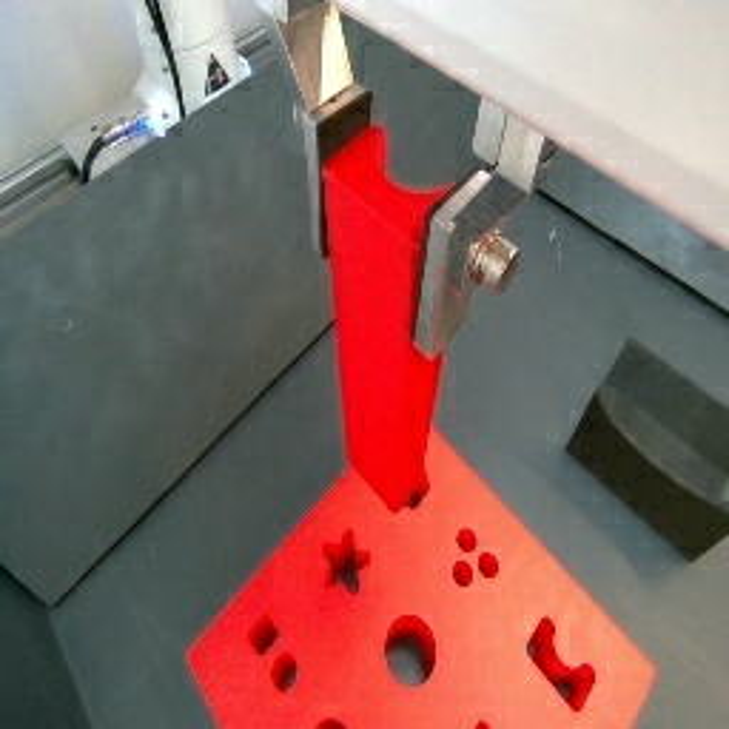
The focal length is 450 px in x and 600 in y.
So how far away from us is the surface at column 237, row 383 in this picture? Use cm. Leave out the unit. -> 44.3
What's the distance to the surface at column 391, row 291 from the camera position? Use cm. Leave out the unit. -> 13.1
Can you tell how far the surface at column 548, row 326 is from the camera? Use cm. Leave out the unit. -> 48.8
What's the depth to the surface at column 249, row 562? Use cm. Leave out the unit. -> 38.4
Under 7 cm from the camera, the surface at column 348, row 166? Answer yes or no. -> no
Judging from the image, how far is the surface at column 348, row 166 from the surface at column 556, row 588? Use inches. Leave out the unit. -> 11.3
